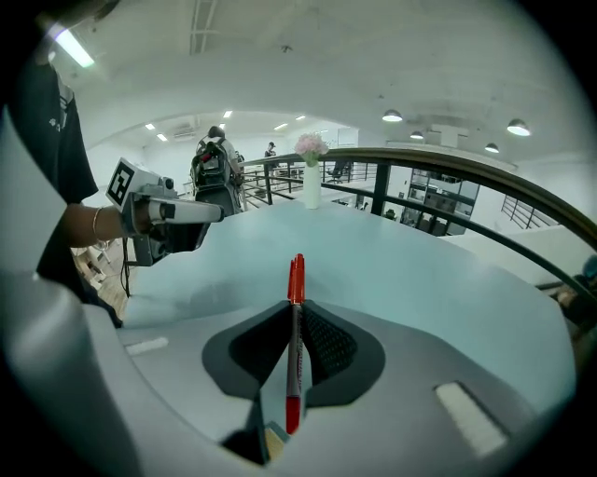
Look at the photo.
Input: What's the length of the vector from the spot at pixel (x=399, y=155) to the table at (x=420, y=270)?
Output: roughly 51.9 centimetres
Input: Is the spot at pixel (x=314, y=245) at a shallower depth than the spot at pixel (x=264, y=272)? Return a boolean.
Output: false
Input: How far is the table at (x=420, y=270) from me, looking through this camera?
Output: roughly 25.1 centimetres
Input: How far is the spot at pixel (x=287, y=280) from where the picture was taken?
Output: roughly 26.3 centimetres
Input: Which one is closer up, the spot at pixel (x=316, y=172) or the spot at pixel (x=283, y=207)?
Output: the spot at pixel (x=316, y=172)
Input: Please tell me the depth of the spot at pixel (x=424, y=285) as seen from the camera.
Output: roughly 21.5 centimetres
